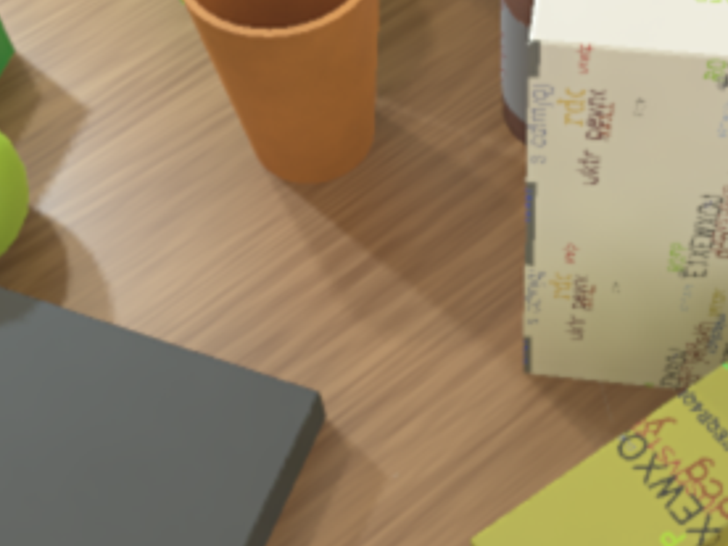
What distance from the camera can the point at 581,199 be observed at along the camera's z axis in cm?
38.4

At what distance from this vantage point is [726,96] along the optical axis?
33.5cm

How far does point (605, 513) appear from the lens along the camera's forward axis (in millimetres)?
353

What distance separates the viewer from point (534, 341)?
1.513ft

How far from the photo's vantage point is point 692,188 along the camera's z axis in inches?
14.59
